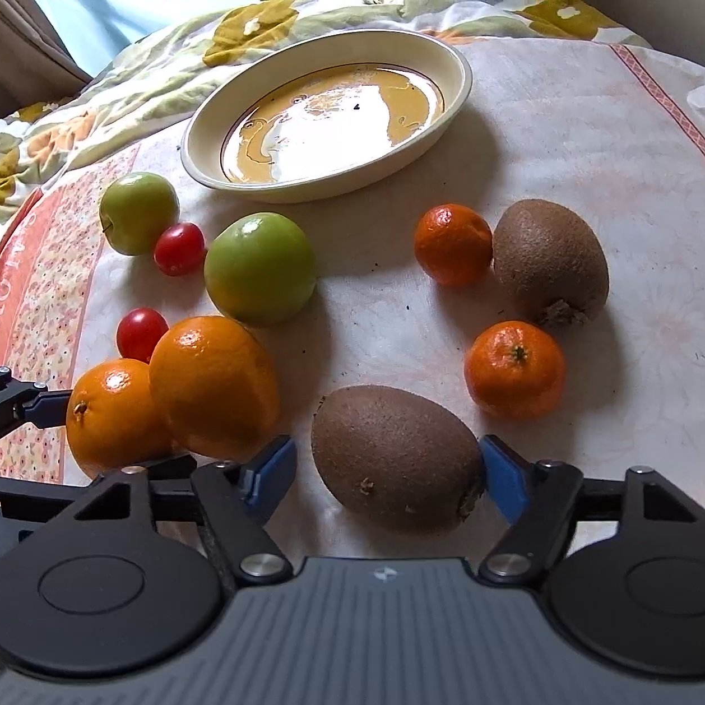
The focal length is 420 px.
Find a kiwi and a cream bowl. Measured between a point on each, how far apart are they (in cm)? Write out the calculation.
Kiwi: at (394, 456), depth ≈ 13.0 cm
Cream bowl: at (404, 49), depth ≈ 26.3 cm
Gap across the image ≈ 26.4 cm
Depth gap = 26.3 - 13.0 = 13.3 cm
Total distance = √(gap across the image² + depth gap²) = √(26.4² + 13.3²) = 29.6 cm
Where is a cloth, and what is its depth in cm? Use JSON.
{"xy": [696, 377], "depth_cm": 15.2}
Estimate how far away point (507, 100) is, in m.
0.248
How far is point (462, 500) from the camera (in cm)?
12.9
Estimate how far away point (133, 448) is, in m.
0.146
